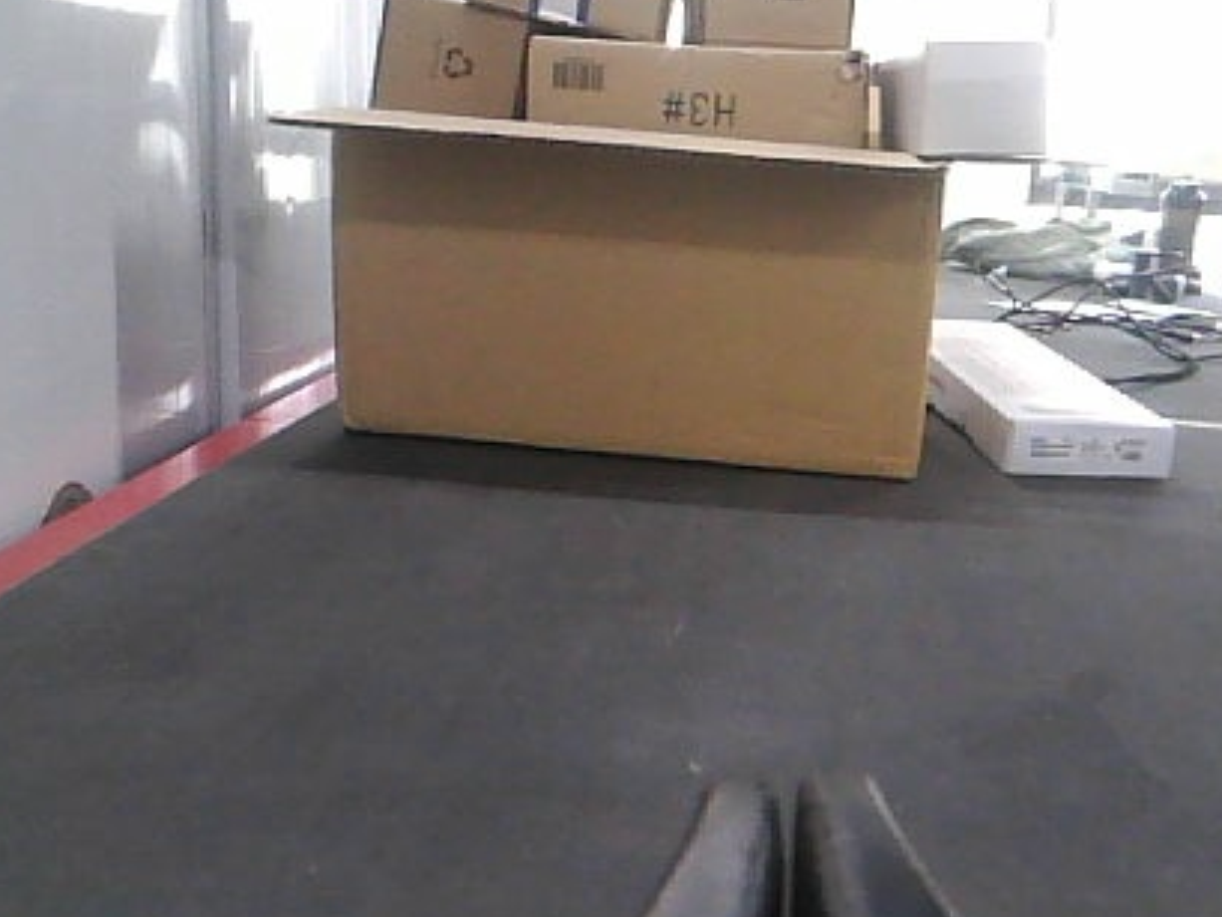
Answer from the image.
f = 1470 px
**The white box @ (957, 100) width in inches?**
2.9 inches.

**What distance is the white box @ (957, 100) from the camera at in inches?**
38.9 inches.

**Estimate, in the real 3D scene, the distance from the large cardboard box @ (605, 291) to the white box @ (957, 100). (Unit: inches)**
11.4 inches.

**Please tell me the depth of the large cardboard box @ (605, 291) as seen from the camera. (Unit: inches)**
42.8 inches.

